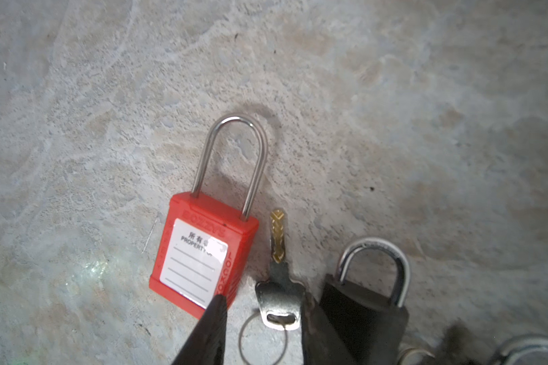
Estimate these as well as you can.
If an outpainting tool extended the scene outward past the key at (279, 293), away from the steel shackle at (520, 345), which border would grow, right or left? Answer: Left
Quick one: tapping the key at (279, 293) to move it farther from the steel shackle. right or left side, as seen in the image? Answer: Right
